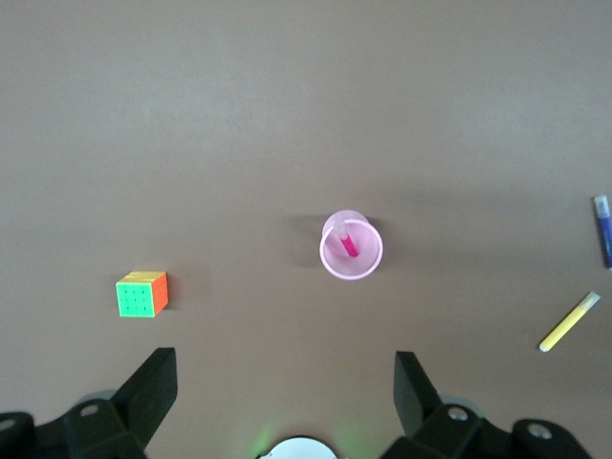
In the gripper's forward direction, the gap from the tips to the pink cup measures 16.0 inches.
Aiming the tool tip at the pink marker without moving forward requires 2.1 inches right and 1.7 inches up.
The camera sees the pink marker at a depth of 20.4 inches.
